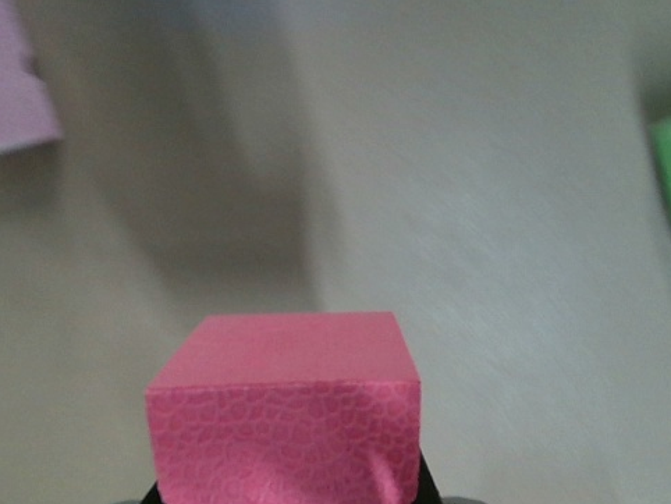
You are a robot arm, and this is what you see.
how about point <293, 35>, is it farther than 89 mm from the camera
Yes or no?

yes

Compare point <341, 451> with point <216, 270>: which one is closer to the camera?

point <341, 451>

What is the depth value of point <13, 315>?

247 mm

Please estimate how far point <216, 270> lies from point <341, 451>.

142 mm

Estimate the camera's range to point <261, 437>.

116 mm

